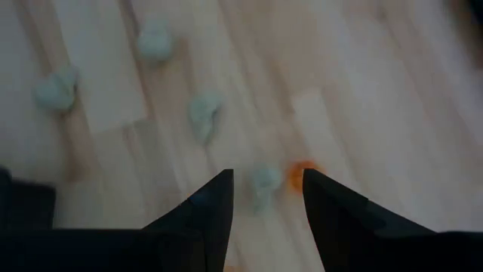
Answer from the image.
In this image, is the orange bead seen at (296, 172) less than 0.1 metres from the tips of the fingers? Yes or no?
Yes
